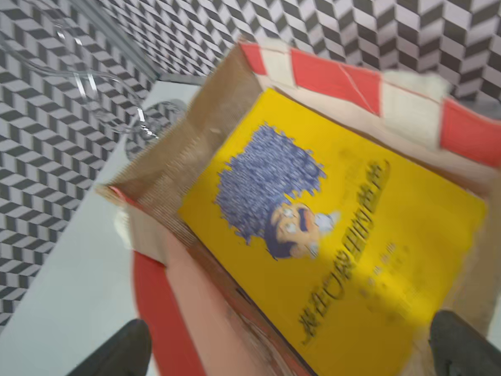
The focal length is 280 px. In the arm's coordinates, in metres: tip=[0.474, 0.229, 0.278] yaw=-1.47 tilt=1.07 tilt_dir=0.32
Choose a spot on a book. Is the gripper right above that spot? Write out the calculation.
Book: at (339, 232)
Spot straight below the gripper: (329, 347)
Offset right in the picture ≈ 0.017 m
Offset up in the picture ≈ 0.068 m
Picture right, in the arm's axes = (cos(yaw), sin(yaw)) = (cos(-1.47), sin(-1.47)) = (0.101, -0.995)
Picture up, in the arm's axes = (-sin(yaw), cos(yaw)) = (0.995, 0.101)
Move = offset right × picture right + offset up × picture up = 0.017 × (0.101, -0.995) + 0.068 × (0.995, 0.101) = (0.069, -0.010) m
New position = tip + move = (0.474, 0.229) + (0.069, -0.010) = (0.543, 0.219) m
Distance to move = √(0.069² + (-0.010)²) = 0.070 m
Lined up (within 0.02 m)? 0.070 ≥ 0.02, so no
